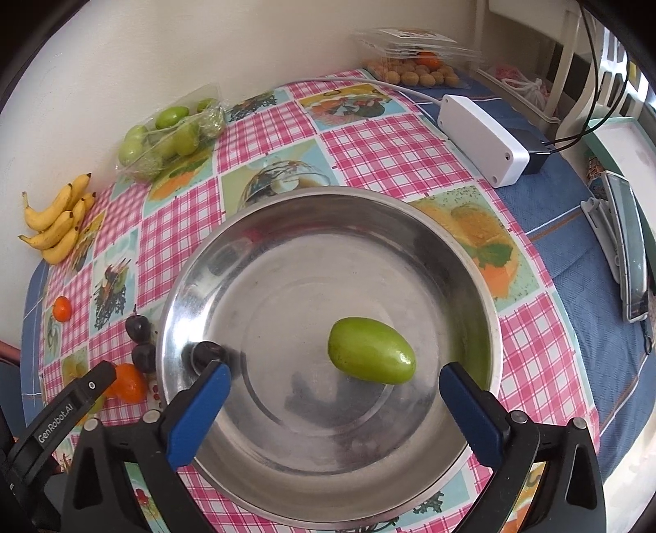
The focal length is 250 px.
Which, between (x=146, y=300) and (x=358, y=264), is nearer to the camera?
(x=358, y=264)

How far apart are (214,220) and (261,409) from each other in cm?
18.0

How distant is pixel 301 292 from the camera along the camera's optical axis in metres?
0.19

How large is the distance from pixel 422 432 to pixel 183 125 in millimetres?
412

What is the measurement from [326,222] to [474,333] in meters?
0.13

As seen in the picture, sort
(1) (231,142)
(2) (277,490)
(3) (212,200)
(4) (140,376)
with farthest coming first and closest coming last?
(1) (231,142) > (3) (212,200) > (4) (140,376) > (2) (277,490)

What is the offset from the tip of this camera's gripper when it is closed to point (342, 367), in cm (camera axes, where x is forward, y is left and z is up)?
(1.0, -0.4, -0.8)

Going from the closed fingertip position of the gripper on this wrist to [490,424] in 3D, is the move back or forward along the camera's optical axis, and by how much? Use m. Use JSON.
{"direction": "back", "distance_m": 0.068}

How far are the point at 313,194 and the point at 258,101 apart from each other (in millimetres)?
286

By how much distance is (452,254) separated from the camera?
0.15 m

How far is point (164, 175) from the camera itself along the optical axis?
277 millimetres

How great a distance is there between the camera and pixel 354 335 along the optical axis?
0.14 meters

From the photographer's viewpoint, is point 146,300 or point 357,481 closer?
point 357,481

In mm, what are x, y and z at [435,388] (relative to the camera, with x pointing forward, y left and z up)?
(149, -68, -66)

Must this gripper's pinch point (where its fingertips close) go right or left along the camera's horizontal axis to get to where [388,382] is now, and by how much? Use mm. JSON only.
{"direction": "right", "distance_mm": 30}

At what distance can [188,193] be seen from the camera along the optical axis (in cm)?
24.7

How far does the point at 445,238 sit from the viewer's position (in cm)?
15.0

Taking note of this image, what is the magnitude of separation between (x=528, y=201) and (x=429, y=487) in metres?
0.26

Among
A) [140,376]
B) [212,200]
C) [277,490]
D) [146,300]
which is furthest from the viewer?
[212,200]

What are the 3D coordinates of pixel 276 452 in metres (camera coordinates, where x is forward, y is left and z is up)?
(0.148, 0.040, -0.116)

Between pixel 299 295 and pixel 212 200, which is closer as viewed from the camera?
pixel 299 295

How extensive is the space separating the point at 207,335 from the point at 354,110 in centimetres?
29.7

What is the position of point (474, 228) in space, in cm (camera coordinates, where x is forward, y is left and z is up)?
(18.4, -12.0, 5.1)

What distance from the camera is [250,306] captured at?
188 millimetres

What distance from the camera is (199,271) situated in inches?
6.95

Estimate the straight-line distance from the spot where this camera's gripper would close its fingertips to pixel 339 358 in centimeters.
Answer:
0.9

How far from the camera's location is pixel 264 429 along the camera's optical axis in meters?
0.15
